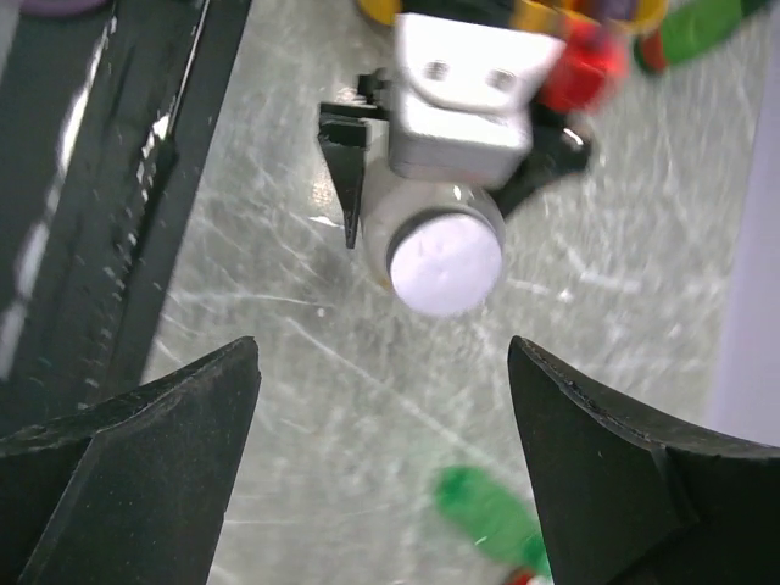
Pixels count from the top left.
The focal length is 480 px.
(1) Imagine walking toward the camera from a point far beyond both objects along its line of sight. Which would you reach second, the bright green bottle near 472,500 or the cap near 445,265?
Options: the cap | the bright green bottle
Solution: the cap
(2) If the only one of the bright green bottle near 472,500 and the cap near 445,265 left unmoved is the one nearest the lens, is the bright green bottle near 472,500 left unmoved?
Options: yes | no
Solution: no
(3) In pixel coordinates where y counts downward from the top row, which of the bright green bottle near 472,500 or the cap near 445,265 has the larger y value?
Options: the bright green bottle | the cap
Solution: the bright green bottle
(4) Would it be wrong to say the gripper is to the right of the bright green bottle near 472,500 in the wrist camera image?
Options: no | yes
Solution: yes
